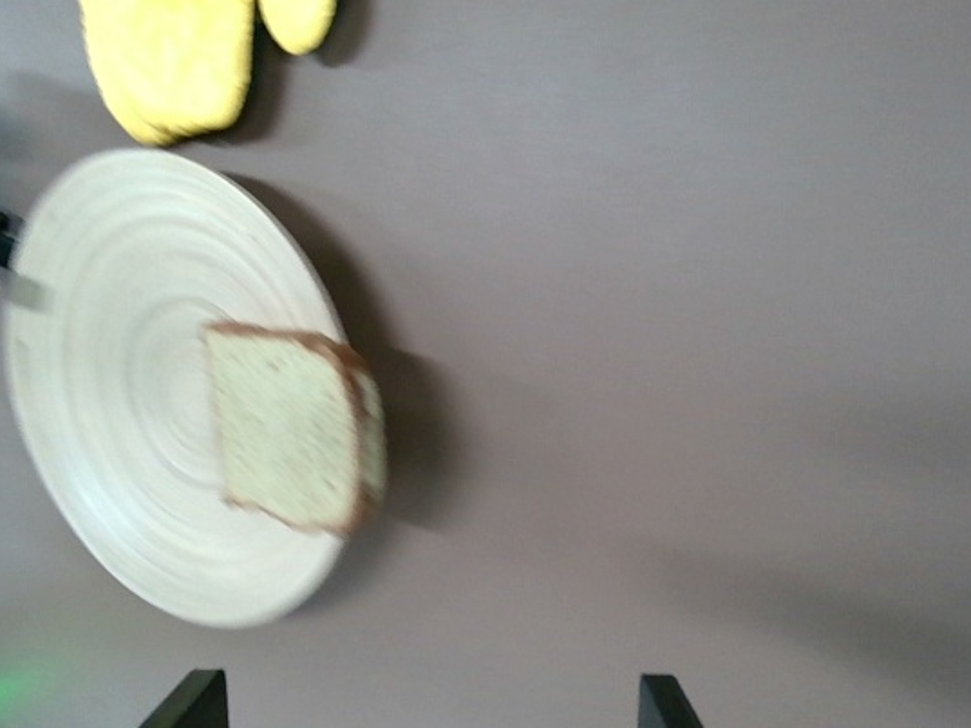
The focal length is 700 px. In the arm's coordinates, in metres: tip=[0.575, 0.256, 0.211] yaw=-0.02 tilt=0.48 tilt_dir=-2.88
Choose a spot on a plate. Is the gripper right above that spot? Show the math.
Plate: pixel (141, 250)
Where the gripper would land: (642, 465)
Gap right in the image ≈ -0.302 m
Gap up in the image ≈ 0.106 m
Image right, in the arm's axes = (cos(yaw), sin(yaw)) = (cos(-0.02), sin(-0.02)) = (1.000, -0.020)
Image up, in the arm's axes = (-sin(yaw), cos(yaw)) = (0.020, 1.000)
Move = gap right × image right + gap up × image up = -0.302 × (1.000, -0.020) + 0.106 × (0.020, 1.000) = (-0.300, 0.112) m
New position = tip + move = (0.575, 0.256) + (-0.300, 0.112) = (0.275, 0.368) m
Distance to move = √((-0.300)² + 0.112²) = 0.320 m
Lined up (within 0.02 m)? 0.320 ≥ 0.02, so no
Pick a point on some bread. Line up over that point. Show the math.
Bread: pixel (297, 400)
Where the gripper would land: (642, 465)
Gap right in the image ≈ -0.172 m
Gap up in the image ≈ 0.028 m
Image right, in the arm's axes = (cos(yaw), sin(yaw)) = (cos(-0.02), sin(-0.02)) = (1.000, -0.020)
Image up, in the arm's axes = (-sin(yaw), cos(yaw)) = (0.020, 1.000)
Move = gap right × image right + gap up × image up = -0.172 × (1.000, -0.020) + 0.028 × (0.020, 1.000) = (-0.171, 0.031) m
New position = tip + move = (0.575, 0.256) + (-0.171, 0.031) = (0.404, 0.287) m
Distance to move = √((-0.171)² + 0.031²) = 0.174 m
Lined up before the move (within 0.02 m)? 0.174 ≥ 0.02, so no
